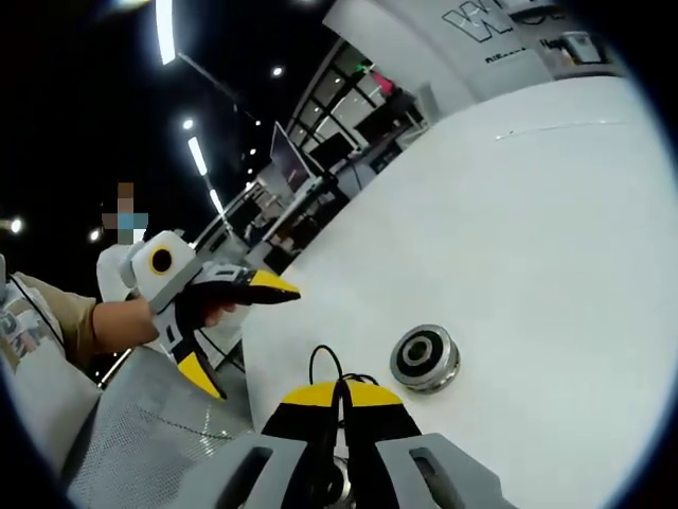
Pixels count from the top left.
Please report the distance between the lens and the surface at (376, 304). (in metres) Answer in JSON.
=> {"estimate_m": 0.220}
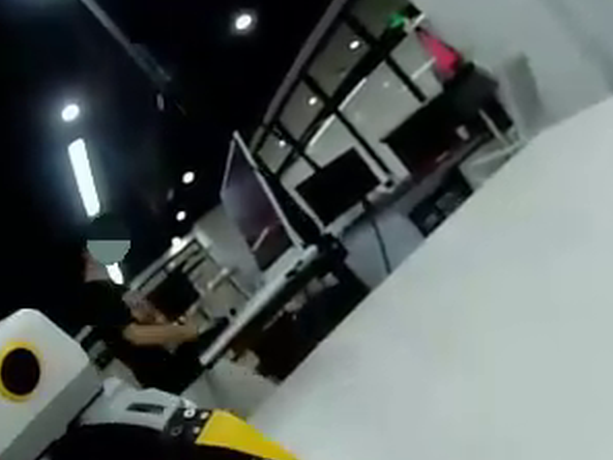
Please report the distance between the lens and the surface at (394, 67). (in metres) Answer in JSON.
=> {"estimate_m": 3.155}
